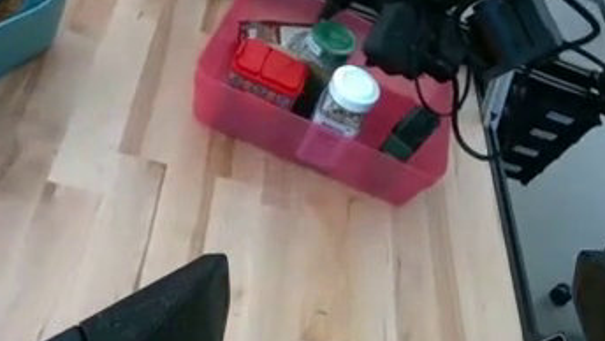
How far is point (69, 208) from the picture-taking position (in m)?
0.467

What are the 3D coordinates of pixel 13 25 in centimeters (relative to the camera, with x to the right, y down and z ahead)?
(-22.4, -11.3, 46.4)

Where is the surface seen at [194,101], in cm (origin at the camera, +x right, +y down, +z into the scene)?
(-10.0, -6.5, 54.7)

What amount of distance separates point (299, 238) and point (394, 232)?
0.341 feet

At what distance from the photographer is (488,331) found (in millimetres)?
532

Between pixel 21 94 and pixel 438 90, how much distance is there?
1.425 feet

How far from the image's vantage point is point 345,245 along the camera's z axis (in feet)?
1.760

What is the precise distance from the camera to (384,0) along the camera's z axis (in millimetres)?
551

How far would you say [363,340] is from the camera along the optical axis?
48.4cm

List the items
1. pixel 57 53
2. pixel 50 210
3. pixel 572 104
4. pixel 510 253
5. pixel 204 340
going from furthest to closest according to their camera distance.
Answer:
pixel 572 104, pixel 510 253, pixel 57 53, pixel 50 210, pixel 204 340

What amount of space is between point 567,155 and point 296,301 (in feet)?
6.615

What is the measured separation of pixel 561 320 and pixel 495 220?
4.151 feet

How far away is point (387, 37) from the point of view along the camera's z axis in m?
0.521

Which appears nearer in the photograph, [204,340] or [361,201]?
[204,340]

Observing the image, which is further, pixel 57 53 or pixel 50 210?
pixel 57 53

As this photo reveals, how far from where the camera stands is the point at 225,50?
1.832 feet

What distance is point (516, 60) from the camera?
48.4cm

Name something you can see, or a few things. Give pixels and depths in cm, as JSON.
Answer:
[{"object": "dark block", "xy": [410, 132], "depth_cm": 53.1}, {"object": "white-capped jar", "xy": [347, 101], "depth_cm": 49.5}, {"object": "red-lidded container", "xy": [262, 72], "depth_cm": 50.9}, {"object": "green-lidded jar", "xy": [331, 41], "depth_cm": 53.0}]
